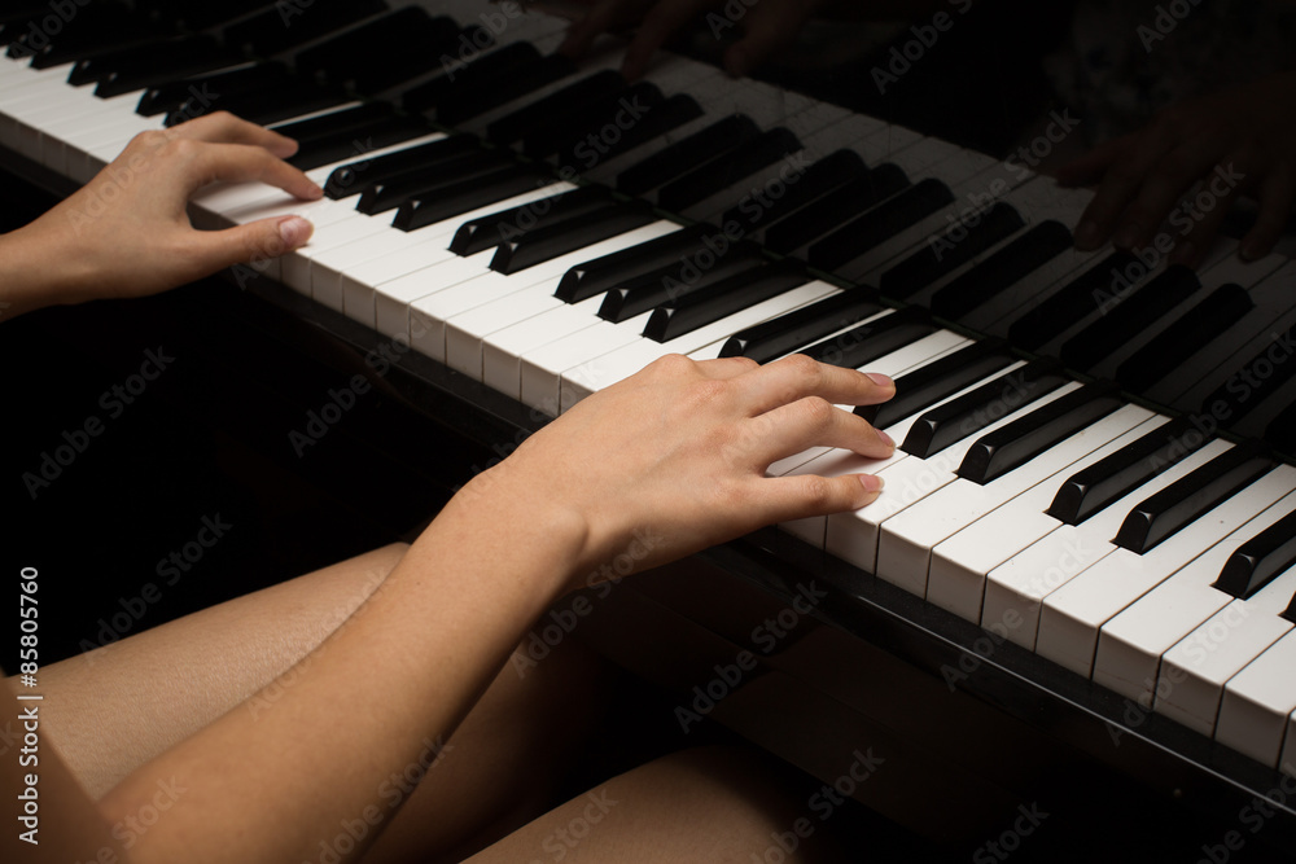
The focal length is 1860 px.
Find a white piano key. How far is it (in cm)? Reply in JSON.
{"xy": [682, 345], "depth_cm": 80.5}
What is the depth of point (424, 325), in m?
0.827
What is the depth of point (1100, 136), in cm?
74.9
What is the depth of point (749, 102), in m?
0.862
